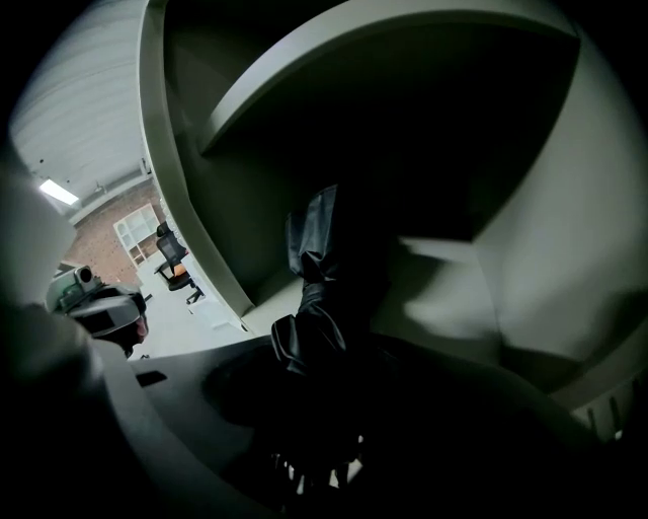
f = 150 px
What's the camera's distance to the umbrella near (x=316, y=295)? A rough figure will do.
11 centimetres
Am I right that the surface at (x=239, y=317) is closer to the camera than the surface at (x=432, y=245), or not?
Yes
Compute the depth of the surface at (x=229, y=214) in camera coordinates. A rough figure will do.
17 centimetres
